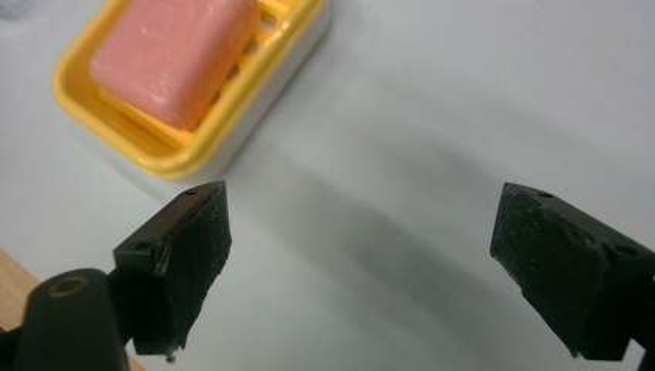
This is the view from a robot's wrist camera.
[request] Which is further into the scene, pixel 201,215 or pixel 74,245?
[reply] pixel 74,245
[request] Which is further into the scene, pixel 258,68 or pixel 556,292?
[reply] pixel 258,68
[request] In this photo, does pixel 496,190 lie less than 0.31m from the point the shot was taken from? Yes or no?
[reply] Yes
